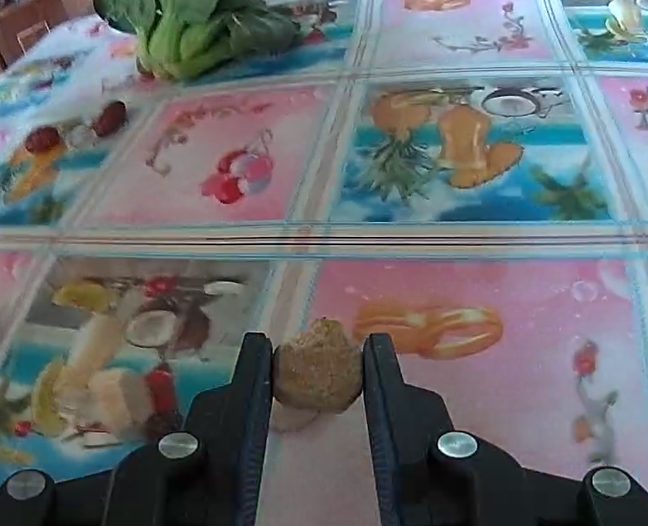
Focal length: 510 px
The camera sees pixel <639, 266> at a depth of 172 millimeters.
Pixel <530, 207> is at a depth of 205 millimeters.
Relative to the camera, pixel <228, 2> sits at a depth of 327 millimeters.
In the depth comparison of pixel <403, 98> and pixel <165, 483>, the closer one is pixel <165, 483>.
